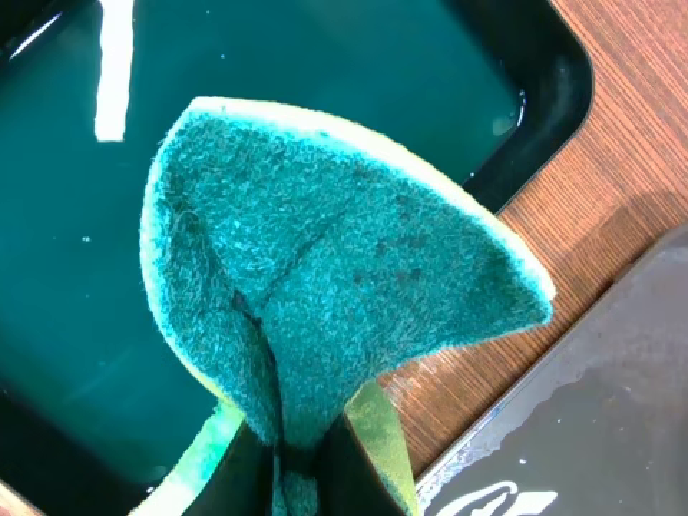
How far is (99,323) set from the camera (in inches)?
7.46

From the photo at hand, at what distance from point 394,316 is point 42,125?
0.175m

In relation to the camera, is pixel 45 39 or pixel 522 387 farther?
pixel 522 387

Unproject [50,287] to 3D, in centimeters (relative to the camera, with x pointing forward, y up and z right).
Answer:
(18.3, -1.2, -12.3)

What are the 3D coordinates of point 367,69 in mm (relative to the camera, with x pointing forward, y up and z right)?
(211, 85, 10)

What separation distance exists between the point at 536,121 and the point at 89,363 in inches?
8.82

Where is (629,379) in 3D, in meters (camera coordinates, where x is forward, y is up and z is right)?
(0.263, -0.065, 0.152)

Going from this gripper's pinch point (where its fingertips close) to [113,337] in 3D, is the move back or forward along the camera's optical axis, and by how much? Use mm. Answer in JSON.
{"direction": "forward", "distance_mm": 97}

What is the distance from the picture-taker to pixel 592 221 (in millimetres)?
252

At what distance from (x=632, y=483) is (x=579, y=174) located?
0.172m

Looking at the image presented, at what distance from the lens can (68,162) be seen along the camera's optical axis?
0.181 metres

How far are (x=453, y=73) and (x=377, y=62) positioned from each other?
0.037 m

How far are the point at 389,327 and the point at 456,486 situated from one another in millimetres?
196

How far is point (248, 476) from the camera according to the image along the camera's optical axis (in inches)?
2.47

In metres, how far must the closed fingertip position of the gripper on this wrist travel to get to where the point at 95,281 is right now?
0.136

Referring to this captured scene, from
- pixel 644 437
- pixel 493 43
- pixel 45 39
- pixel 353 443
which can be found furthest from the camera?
pixel 644 437

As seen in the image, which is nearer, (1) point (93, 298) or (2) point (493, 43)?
(1) point (93, 298)

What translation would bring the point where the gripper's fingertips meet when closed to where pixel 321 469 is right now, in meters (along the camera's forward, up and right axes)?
(-0.019, 0.000, 0.007)

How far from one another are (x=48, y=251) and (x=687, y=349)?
326 mm

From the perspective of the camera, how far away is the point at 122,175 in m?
0.188

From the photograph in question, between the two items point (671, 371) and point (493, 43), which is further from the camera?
point (671, 371)

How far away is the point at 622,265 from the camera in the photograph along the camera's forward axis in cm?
25.8

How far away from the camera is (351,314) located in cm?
8.1

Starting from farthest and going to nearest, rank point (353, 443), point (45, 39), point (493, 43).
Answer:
point (493, 43), point (45, 39), point (353, 443)

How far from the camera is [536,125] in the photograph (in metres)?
0.216

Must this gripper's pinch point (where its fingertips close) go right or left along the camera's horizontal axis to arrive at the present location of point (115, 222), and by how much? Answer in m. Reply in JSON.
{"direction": "left", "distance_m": 0.086}

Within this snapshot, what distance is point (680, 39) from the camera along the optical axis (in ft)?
0.844
